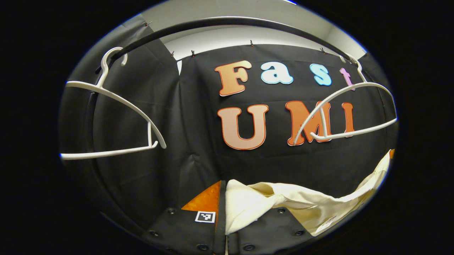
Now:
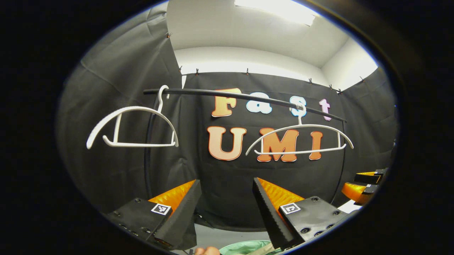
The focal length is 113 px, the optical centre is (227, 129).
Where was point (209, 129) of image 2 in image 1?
[220, 112]
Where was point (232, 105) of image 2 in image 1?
[244, 79]
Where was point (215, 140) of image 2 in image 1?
[230, 125]
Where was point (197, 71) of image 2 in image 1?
[193, 52]
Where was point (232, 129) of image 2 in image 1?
[249, 108]
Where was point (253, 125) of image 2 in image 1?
[275, 99]
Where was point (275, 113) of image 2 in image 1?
[298, 83]
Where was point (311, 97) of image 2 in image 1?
[330, 66]
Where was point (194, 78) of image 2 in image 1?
[191, 60]
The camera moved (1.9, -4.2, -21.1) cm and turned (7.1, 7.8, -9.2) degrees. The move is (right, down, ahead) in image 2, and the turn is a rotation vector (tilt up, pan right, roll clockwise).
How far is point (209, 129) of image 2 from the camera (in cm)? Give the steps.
Same point in image 1: (220, 112)
Lens distortion: small
Without the rotation = (220, 112) rotated by (-7.1, -7.8, 9.2) degrees = (206, 124)
Disparity in y = 124 - 129 = -5 px, too small to triangulate
Depth ≈ 93.5 cm
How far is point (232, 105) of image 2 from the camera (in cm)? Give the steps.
Same point in image 1: (244, 79)
Lens distortion: too large to triangulate
Depth ≈ 94.3 cm
